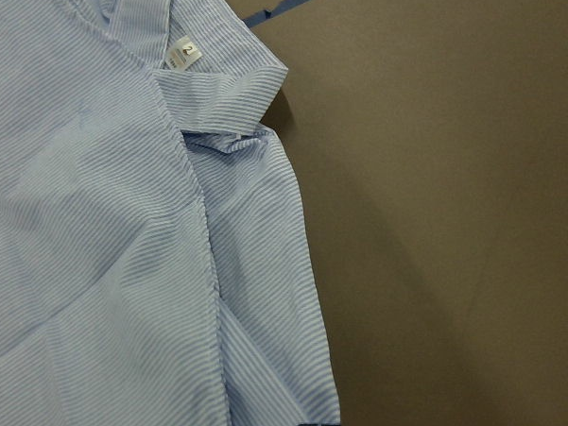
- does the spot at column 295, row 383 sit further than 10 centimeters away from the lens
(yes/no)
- Yes.
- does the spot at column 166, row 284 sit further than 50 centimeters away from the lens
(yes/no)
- No.
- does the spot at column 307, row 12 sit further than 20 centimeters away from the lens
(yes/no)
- Yes.
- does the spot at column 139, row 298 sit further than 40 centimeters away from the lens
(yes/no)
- No.
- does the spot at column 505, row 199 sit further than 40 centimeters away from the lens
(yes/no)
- No.
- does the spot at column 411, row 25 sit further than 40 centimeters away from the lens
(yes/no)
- No.
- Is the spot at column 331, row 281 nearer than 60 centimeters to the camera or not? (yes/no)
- Yes.
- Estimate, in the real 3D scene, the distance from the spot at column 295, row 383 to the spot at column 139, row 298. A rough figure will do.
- The real-world distance between the spot at column 295, row 383 and the spot at column 139, row 298 is approximately 10 centimeters.
